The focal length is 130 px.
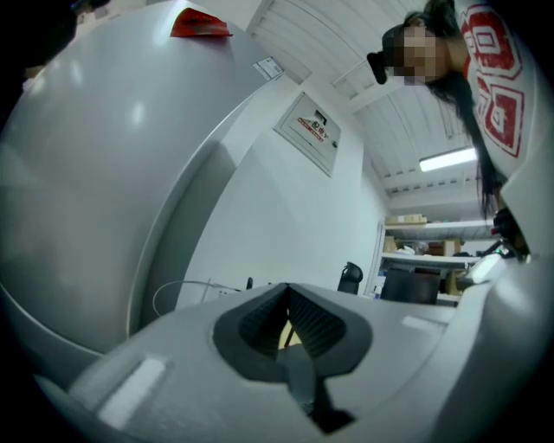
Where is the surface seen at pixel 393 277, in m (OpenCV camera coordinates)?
(1.090, 0.551, 0.948)

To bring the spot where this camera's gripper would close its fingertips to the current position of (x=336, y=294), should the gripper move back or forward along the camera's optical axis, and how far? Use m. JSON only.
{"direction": "back", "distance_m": 0.030}

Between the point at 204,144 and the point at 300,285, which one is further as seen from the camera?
the point at 204,144

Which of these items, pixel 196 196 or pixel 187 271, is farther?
pixel 196 196

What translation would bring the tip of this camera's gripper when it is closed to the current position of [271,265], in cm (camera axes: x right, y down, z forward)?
(-4.1, 13.7, 41.9)

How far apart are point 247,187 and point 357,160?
917 mm

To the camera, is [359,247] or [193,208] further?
[359,247]

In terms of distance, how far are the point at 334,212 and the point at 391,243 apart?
1150 mm

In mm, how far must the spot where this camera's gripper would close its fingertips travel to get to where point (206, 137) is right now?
226

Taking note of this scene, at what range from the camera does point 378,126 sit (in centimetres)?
105.7

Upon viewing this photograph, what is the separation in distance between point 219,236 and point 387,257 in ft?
5.514

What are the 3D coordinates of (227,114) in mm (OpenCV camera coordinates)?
(-89, -181, 179)

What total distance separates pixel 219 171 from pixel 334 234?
0.697 metres

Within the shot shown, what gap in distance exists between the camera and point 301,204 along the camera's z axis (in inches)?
23.90

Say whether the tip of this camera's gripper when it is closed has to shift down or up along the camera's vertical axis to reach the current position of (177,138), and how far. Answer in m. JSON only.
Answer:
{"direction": "up", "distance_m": 0.171}

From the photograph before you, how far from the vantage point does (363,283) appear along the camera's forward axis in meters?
1.221

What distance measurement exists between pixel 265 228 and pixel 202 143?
39.1 centimetres

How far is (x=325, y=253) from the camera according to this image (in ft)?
2.224

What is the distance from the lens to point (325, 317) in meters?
0.062

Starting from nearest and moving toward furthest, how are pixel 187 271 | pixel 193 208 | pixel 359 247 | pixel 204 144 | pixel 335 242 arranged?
pixel 204 144, pixel 187 271, pixel 193 208, pixel 335 242, pixel 359 247

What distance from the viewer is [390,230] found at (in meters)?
1.291

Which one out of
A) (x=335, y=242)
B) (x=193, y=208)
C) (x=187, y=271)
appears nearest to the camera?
(x=187, y=271)

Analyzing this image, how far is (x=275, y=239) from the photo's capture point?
0.541 m

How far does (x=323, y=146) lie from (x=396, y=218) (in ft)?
4.227

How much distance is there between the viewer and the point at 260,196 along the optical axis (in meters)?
0.513

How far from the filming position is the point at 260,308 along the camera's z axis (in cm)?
7.0

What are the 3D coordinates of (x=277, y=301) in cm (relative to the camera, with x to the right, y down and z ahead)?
(-0.1, 6.1, 8.8)
